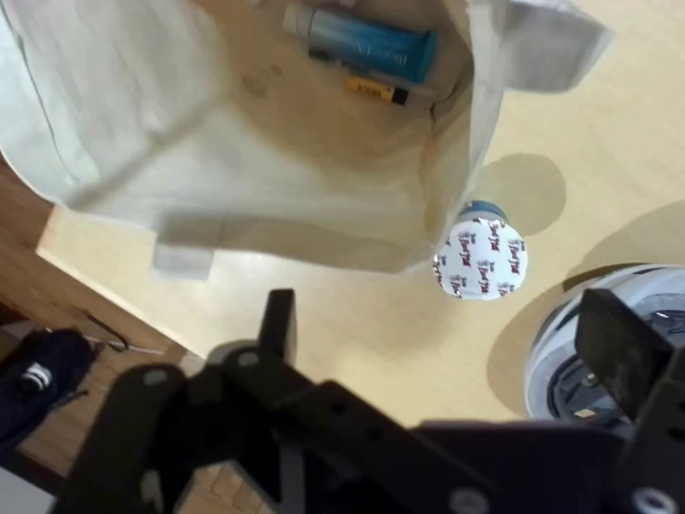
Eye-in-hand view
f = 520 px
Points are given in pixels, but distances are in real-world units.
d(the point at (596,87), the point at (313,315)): 42.8 centimeters
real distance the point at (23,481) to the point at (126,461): 276.9 centimeters
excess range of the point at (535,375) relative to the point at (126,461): 45.6 centimeters
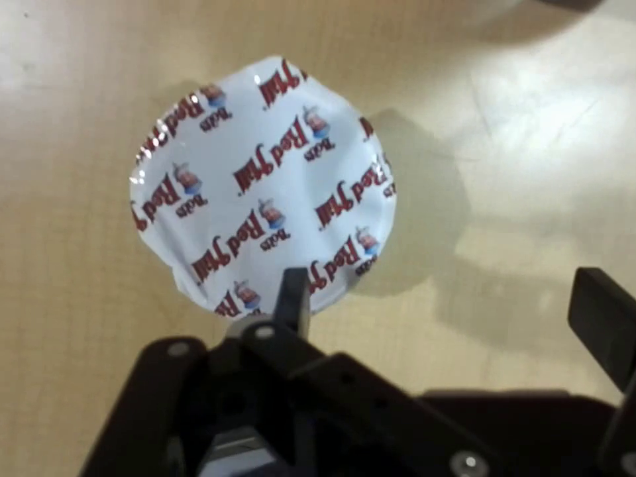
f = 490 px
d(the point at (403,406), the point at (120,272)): 22.7 centimeters
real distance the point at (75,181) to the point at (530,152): 24.6 centimeters
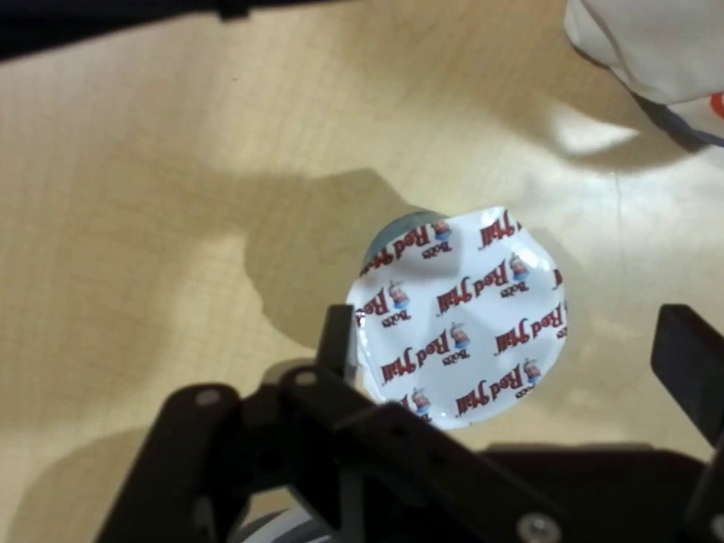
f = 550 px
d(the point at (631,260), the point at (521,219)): 7.5 centimeters
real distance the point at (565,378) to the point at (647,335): 5.8 centimeters
